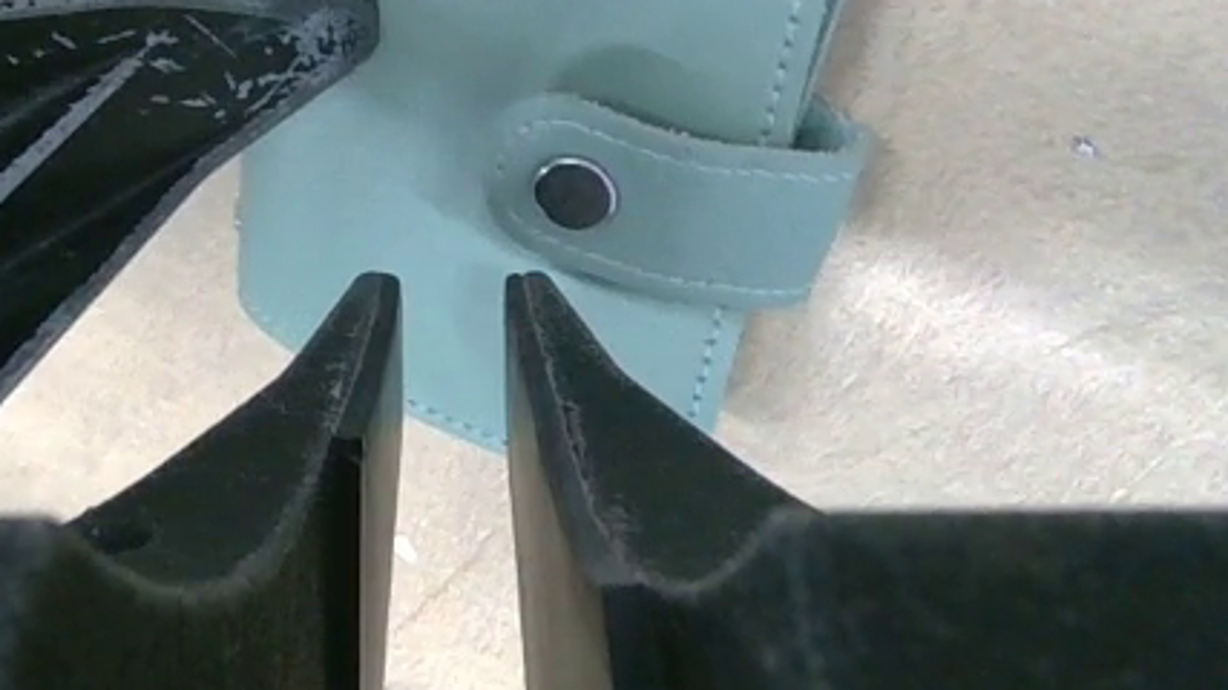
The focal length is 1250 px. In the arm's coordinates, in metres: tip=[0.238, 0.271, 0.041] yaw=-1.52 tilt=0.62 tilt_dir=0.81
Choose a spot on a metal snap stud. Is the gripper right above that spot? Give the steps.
Metal snap stud: pixel (570, 182)
Going straight down, the gripper lands at: (507, 234)
Gap right in the image ≈ 0.012 m
Gap up in the image ≈ 0.015 m
Image right, in the arm's axes = (cos(yaw), sin(yaw)) = (cos(-1.52), sin(-1.52)) = (0.051, -0.999)
Image up, in the arm's axes = (-sin(yaw), cos(yaw)) = (0.999, 0.051)
Move = gap right × image right + gap up × image up = 0.012 × (0.051, -0.999) + 0.015 × (0.999, 0.051) = (0.016, -0.011) m
New position = tip + move = (0.238, 0.271) + (0.016, -0.011) = (0.254, 0.260) m
Distance to move = √(0.016² + (-0.011)²) = 0.019 m
Lined up (within 0.02 m)? 0.019 < 0.02, so yes
